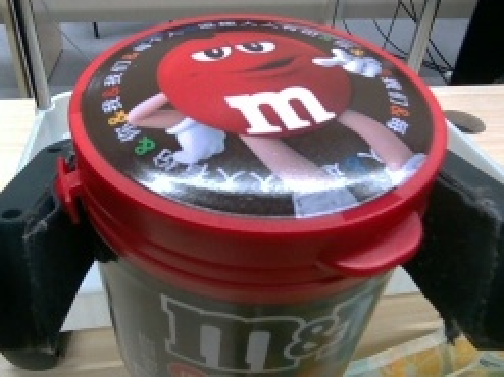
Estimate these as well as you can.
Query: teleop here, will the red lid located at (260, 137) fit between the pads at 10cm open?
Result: yes
